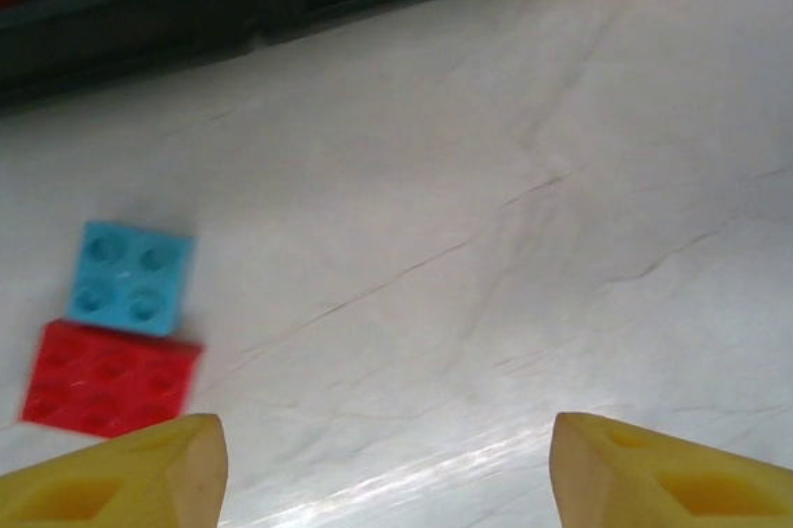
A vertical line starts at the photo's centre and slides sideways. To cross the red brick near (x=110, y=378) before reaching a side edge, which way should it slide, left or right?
Left
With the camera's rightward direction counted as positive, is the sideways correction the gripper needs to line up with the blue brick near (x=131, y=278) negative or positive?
Negative
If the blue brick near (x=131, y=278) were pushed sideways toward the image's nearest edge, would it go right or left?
Left
